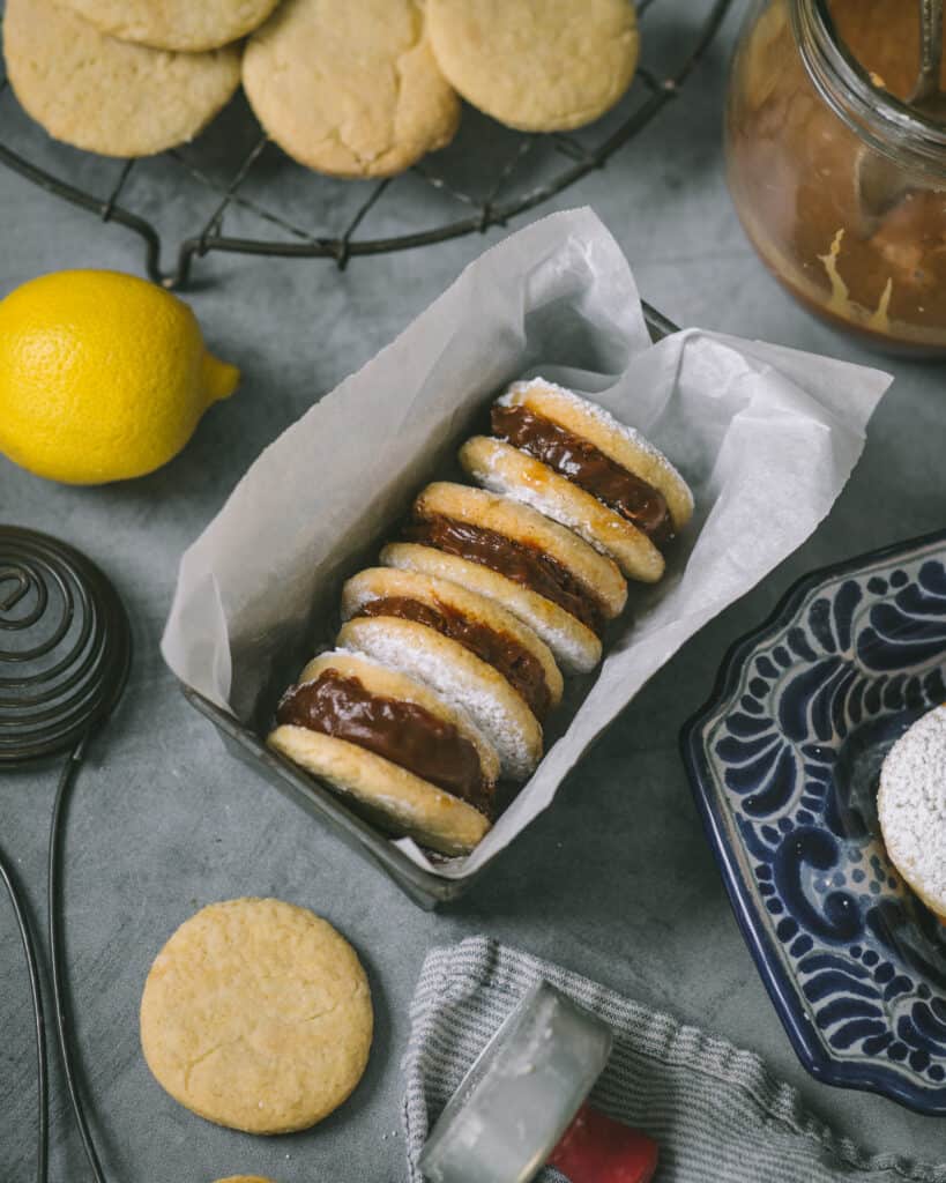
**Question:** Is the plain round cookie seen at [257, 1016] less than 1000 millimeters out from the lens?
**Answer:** Yes

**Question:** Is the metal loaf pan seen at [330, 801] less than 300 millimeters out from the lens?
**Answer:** No

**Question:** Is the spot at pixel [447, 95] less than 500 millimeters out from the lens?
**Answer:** No

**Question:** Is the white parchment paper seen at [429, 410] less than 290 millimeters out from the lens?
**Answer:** No

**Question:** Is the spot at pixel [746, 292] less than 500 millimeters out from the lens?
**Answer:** No

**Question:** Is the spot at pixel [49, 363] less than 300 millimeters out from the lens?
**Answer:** No

